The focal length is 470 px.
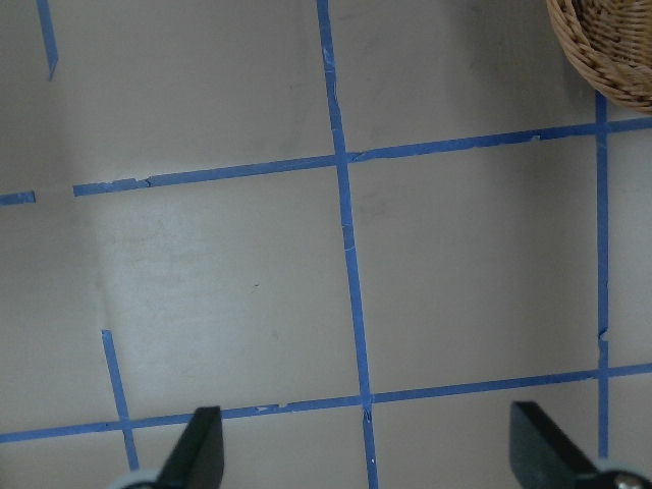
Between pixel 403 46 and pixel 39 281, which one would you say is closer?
pixel 403 46

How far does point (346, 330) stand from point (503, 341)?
6.06 inches

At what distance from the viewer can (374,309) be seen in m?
0.457

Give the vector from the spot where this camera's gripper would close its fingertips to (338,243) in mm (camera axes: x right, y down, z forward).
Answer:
(-2, -58, 285)

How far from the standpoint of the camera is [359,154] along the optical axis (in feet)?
1.411

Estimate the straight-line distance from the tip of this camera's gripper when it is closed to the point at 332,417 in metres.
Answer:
0.339

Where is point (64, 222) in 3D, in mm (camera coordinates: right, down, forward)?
(-246, -21, 442)

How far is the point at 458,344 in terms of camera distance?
46.4cm

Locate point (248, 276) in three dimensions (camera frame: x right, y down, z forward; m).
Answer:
(-0.076, 0.030, 0.451)

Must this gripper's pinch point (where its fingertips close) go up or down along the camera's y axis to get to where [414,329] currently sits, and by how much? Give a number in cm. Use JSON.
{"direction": "down", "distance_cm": 2.5}

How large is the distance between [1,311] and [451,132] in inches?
18.12

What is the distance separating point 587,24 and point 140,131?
0.398 metres

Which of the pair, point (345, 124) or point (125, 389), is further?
point (125, 389)

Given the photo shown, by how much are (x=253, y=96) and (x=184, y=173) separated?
0.094 m

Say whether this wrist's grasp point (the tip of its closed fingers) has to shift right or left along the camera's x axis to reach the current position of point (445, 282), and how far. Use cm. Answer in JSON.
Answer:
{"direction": "right", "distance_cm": 10.0}

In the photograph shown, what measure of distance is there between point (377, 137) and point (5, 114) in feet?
1.101

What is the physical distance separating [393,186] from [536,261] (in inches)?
6.05

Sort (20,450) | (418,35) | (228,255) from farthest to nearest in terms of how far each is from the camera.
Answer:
(20,450), (228,255), (418,35)

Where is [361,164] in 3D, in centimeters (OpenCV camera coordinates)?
(3.0, -7.3, 43.2)

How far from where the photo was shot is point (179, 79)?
419 mm

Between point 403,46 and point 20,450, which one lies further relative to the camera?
point 20,450

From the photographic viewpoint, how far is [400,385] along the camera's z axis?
0.472 metres

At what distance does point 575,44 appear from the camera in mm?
346

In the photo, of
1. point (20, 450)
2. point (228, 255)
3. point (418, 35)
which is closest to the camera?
point (418, 35)

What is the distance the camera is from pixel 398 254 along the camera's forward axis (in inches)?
17.60

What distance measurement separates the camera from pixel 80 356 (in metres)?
0.466

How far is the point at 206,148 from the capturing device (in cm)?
42.9
